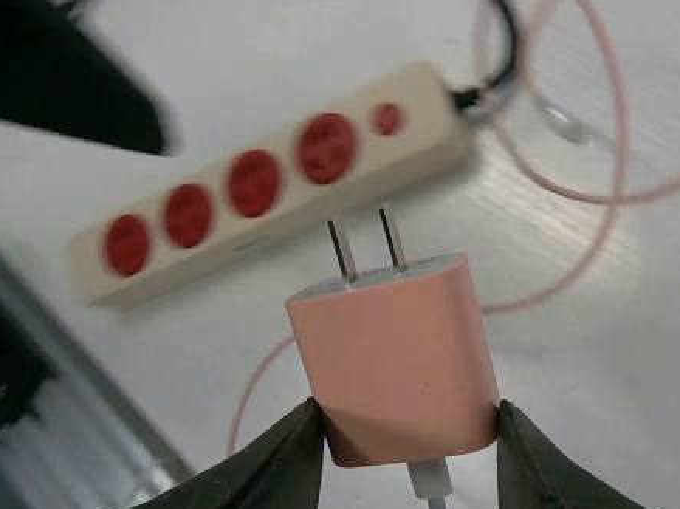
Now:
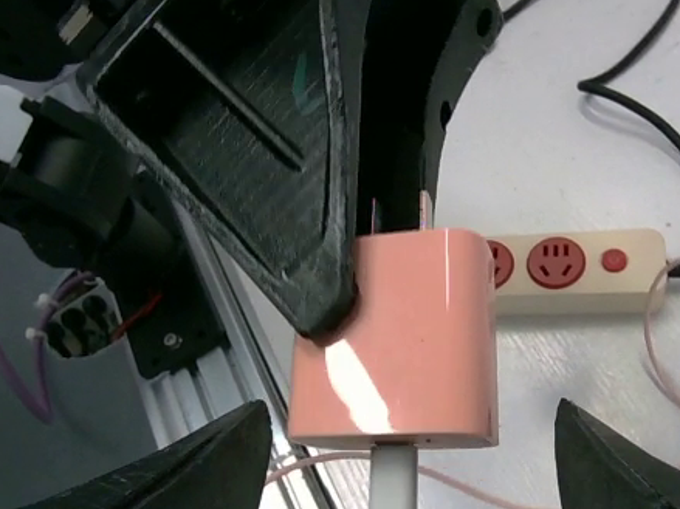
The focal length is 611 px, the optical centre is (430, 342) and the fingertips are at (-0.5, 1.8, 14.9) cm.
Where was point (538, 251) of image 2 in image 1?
[301, 144]
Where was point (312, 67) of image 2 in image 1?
out of view
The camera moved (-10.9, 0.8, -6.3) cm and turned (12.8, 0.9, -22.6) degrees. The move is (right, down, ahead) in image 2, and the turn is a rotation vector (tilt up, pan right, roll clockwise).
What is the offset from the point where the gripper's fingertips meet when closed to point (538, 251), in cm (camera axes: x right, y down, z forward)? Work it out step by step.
Same point in image 1: (301, 144)
Lens distortion: small
With the camera's turn undone = (301, 144) rotated by (-12.8, -0.9, 22.6) degrees = (354, 249)
Disparity in x = 354 - 538 = -184 px
Pixels from centre = 354 - 430 = -76 px
Depth = (focal length × move right - pixels from centre × move ahead) / disparity = (611 × (-10.9) - (-76) × (-6.3)) / (-184) = (-6659.9 - 478.8) / (-184) = -7138.7 / (-184) = 38.8 cm
Right of the camera = (x - centre x) × depth / focal length = (538 - 430) × 38.8 / 611 = 6.9 cm
Down from the camera = (y - centre y) × depth / focal length = (251 - 342) × 38.8 / 611 = -5.8 cm
From the fingertips = (right, down, depth) - fingertips = (6.9, -5.8, 38.8) - (-0.5, 1.8, 14.9) = (7.4, -7.6, 23.9) cm
Would the fingertips close on that exact spot? no
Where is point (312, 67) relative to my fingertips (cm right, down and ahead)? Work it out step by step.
Same point in image 1: out of view, so can't triangulate
Depth ≈ 13.4 cm
Right of the camera = (x - centre x) × depth / focal length = (312 - 430) × 13.4 / 611 = -2.6 cm
Down from the camera = (y - centre y) × depth / focal length = (67 - 342) × 13.4 / 611 = -6.0 cm
From the fingertips = (right, down, depth) - fingertips = (-2.6, -6.0, 13.4) - (-0.5, 1.8, 14.9) = (-2.1, -7.8, -1.5) cm
Would the fingertips close on that exact spot? no
